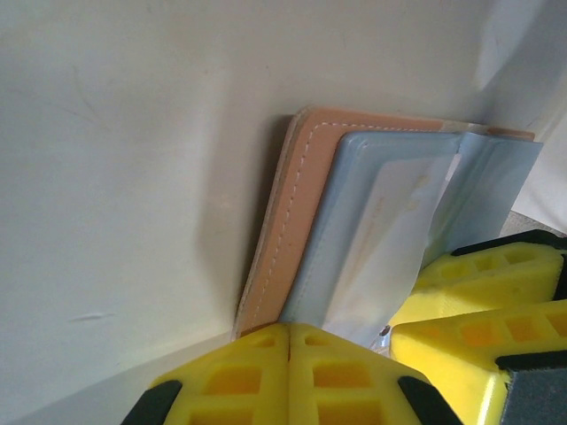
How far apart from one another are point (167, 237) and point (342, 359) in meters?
0.043

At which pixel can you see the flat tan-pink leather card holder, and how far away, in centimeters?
(282,222), 7.3 centimeters

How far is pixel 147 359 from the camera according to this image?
71 mm

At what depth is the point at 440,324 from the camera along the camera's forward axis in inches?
4.52

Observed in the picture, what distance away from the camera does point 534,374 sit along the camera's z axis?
0.289 feet

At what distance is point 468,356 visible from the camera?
0.326 ft

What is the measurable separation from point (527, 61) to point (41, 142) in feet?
0.535

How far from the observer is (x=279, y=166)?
0.226ft

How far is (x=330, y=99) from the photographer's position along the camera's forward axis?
0.074m

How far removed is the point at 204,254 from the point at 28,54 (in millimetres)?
42

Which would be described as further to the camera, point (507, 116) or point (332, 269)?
point (507, 116)

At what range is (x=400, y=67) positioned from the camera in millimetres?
85

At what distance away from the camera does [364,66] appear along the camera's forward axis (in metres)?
0.076

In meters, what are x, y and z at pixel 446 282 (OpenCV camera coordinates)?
(0.064, 0.027, 0.136)

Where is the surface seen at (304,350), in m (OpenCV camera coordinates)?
(0.004, 0.030, 0.075)

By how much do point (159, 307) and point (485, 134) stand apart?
13.2 centimetres

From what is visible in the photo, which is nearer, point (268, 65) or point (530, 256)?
point (268, 65)

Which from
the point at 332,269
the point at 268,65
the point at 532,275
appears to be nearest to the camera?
the point at 268,65
